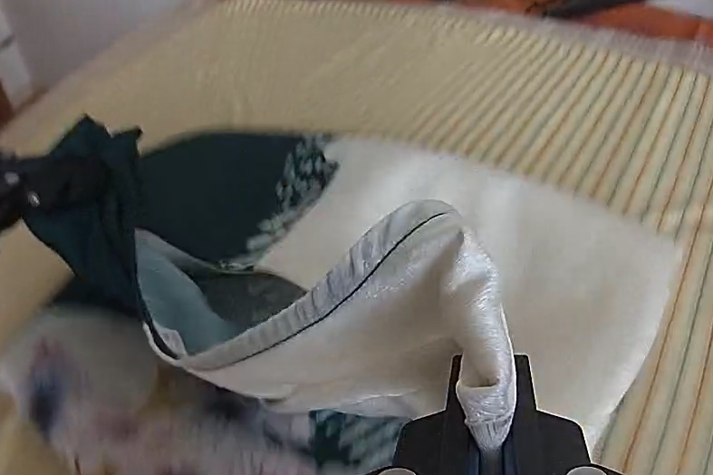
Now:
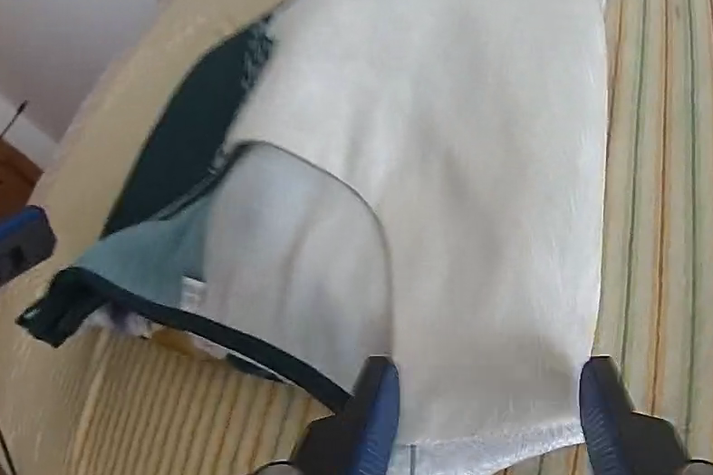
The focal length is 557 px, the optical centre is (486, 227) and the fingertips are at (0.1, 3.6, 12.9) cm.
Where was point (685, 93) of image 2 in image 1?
[697, 471]
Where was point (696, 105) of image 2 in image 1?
out of view
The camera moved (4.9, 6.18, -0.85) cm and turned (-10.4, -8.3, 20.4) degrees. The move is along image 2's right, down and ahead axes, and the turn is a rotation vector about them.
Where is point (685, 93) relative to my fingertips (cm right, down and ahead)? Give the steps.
In image 1: (697, 471)
Lens distortion: too large to triangulate
Estimated depth ≈ 16.9 cm
Right of the camera ≈ 6.5 cm
Down from the camera ≈ -4.3 cm
From the fingertips = (right, down, depth) - fingertips = (6.5, -4.3, 16.9) - (0.1, 3.6, 12.9) = (6.4, -7.9, 4.0) cm
Between the fingers? no
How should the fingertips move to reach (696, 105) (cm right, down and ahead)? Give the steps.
In image 1: out of view, so can't triangulate
Estimated depth ≈ 16.6 cm
Right of the camera ≈ 6.7 cm
Down from the camera ≈ -3.9 cm
From the fingertips = (right, down, depth) - fingertips = (6.7, -3.9, 16.6) - (0.1, 3.6, 12.9) = (6.6, -7.5, 3.7) cm
Between the fingers? no
